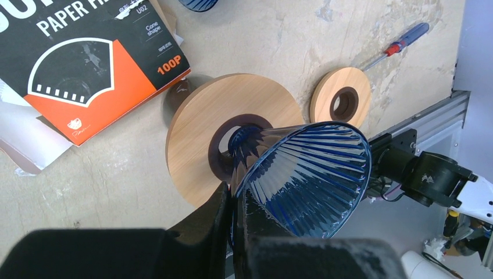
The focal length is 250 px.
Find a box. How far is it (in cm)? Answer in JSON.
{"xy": [91, 54], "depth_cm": 20.7}
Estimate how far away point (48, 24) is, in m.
0.190
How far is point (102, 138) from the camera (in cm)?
28.1
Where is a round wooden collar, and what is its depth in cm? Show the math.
Pixel: (242, 99)
Opposite edges: (169, 170), (278, 83)
Size in pixels = √((278 - 169)² + (170 - 83)²) = 139 px
True size ≈ 10.5 cm
Distance = focal length × true size / size in pixels = 250 × 10.5 / 139 = 18.9 cm
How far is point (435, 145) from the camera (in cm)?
61.0
